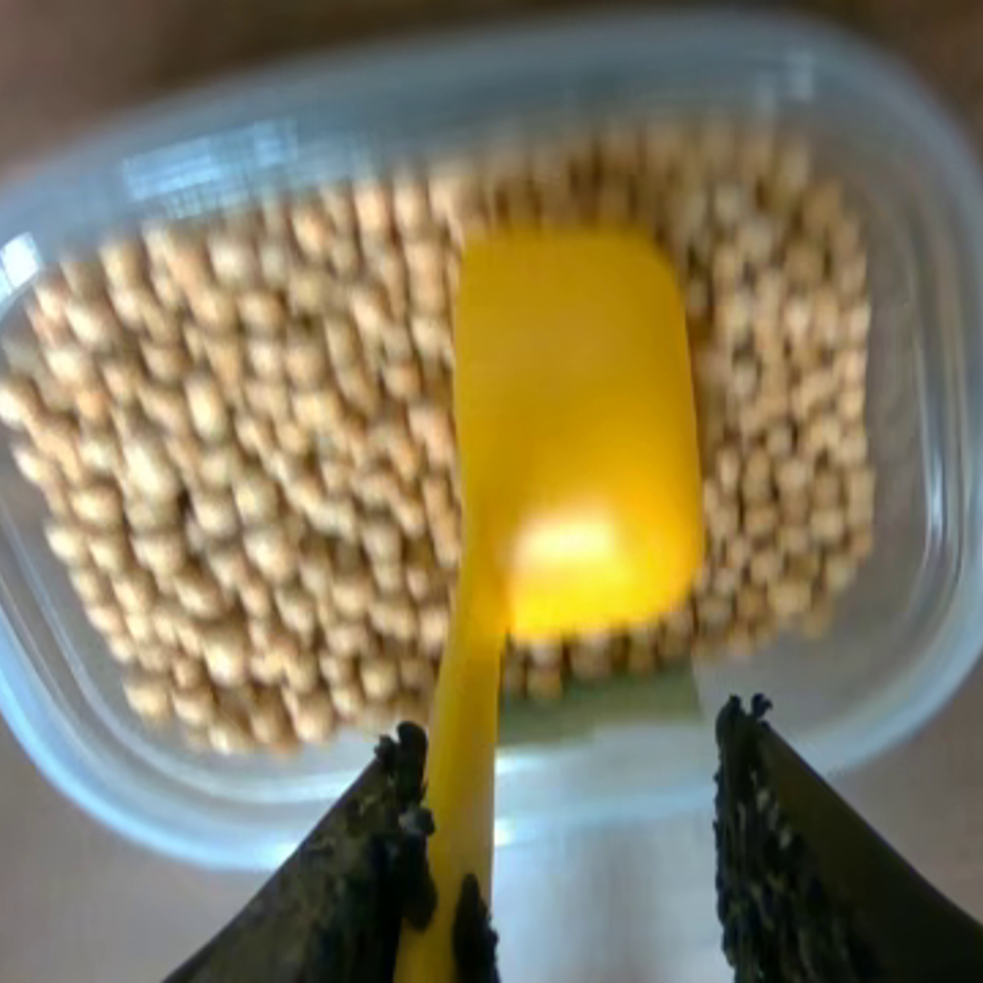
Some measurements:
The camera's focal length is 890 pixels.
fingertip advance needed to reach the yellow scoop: 4.7 cm
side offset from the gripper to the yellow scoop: 0.3 cm right
